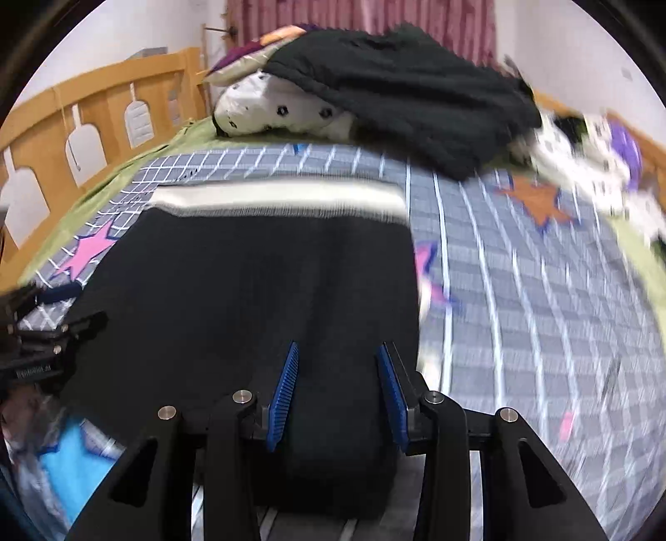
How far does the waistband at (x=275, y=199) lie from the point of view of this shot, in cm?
20.4

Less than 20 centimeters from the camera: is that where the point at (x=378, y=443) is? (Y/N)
Y.

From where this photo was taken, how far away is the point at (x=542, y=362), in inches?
6.0

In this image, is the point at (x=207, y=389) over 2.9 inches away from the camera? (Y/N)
Y.

